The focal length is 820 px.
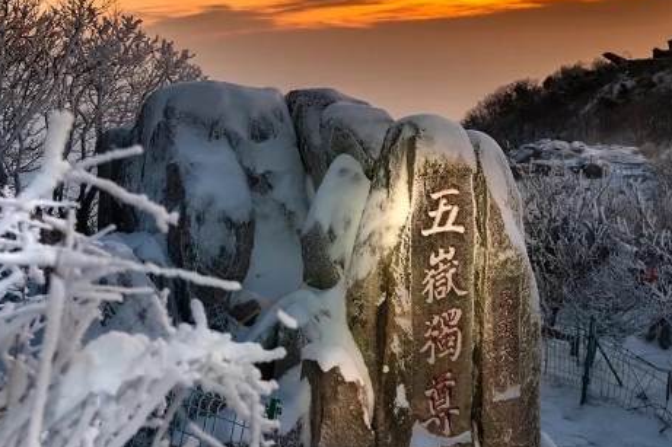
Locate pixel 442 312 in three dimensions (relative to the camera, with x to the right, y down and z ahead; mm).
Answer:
(947, 793, 7287)

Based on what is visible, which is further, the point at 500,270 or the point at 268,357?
the point at 500,270

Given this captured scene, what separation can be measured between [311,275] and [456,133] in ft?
6.53

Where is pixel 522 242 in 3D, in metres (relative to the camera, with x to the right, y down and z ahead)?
(1.72, 0.18, 7.57)

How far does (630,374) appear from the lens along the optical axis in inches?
493

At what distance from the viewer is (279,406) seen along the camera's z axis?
7286 mm

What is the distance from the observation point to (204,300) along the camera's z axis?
901 centimetres

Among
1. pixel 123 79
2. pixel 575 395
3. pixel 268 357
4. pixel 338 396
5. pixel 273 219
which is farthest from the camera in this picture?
pixel 123 79

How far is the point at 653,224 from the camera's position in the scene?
15229mm

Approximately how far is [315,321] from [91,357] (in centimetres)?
606

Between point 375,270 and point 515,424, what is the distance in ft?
6.47

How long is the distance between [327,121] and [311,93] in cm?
162

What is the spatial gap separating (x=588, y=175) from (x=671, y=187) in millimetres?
3762

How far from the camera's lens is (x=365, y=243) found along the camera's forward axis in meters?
7.40

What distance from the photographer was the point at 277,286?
29.2ft

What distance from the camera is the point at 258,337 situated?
26.2 ft

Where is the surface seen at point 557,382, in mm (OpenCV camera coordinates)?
(3450, 2476, 12775)

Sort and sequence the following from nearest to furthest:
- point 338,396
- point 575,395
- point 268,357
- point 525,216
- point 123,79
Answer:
point 268,357, point 338,396, point 575,395, point 525,216, point 123,79

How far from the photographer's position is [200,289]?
9034 millimetres

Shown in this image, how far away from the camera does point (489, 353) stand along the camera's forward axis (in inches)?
293

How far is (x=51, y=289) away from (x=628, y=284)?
14362 millimetres

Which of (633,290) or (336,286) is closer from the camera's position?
(336,286)

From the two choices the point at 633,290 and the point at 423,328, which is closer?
the point at 423,328
